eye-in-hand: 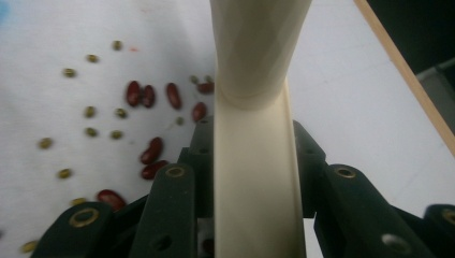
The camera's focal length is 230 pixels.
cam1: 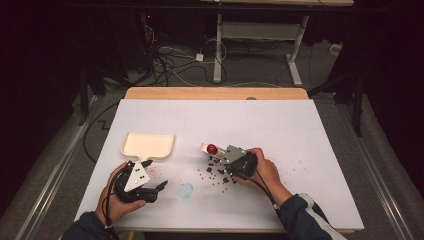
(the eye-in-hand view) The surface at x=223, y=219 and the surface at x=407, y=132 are 11 inches apart.
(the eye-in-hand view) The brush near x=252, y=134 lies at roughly 3 inches from the camera.
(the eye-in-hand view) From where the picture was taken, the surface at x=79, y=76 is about 5 inches away.
